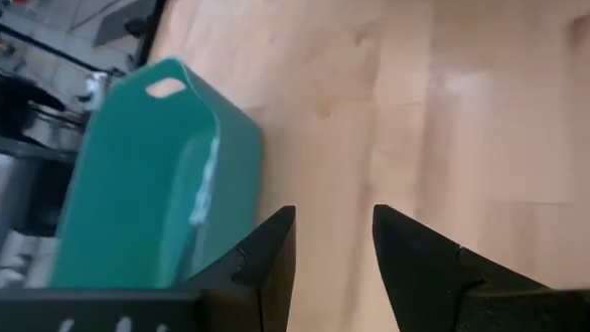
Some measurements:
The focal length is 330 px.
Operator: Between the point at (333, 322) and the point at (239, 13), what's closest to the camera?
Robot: the point at (333, 322)
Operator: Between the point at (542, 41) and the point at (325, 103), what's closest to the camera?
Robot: the point at (542, 41)
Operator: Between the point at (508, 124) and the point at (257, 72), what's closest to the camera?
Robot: the point at (508, 124)
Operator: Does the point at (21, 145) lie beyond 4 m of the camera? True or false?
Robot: false
